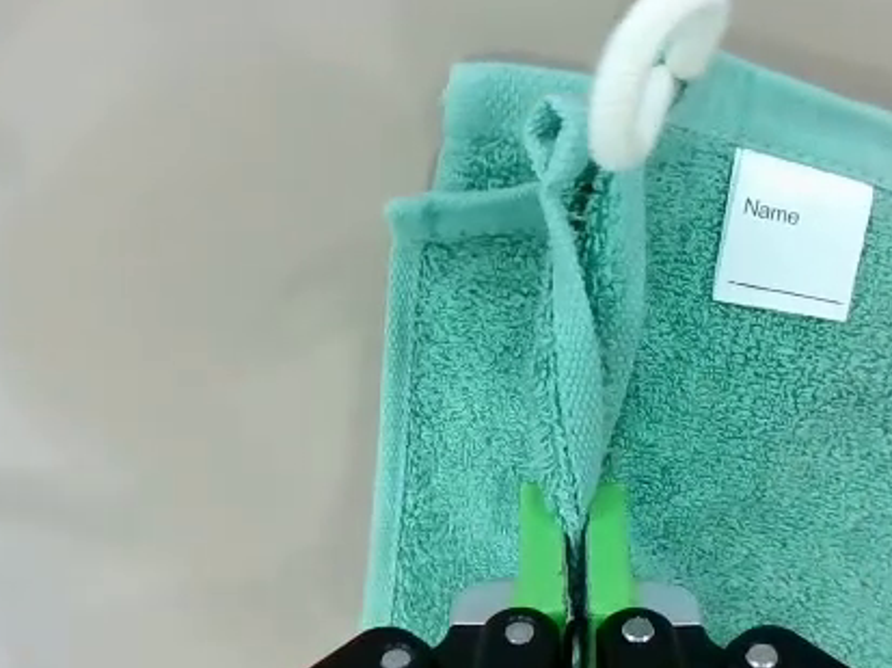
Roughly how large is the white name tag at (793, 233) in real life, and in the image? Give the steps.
True size ≈ 3.2 cm
Edge pixels: (780, 311), (805, 168)
Apparent size = √((805 − 780)² + (311 − 168)²) = 145 px
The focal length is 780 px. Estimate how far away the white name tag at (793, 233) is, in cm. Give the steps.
Distance = focal length × true size ÷ apparent size = 780 × 3.2 ÷ 145 = 17.2 cm
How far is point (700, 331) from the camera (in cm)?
16.3
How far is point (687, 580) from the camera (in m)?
0.171
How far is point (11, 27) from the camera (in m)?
0.188
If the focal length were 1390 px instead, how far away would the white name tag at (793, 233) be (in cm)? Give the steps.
Distance = focal length × true size ÷ apparent size = 1390 × 3.2 ÷ 145 = 30.7 cm
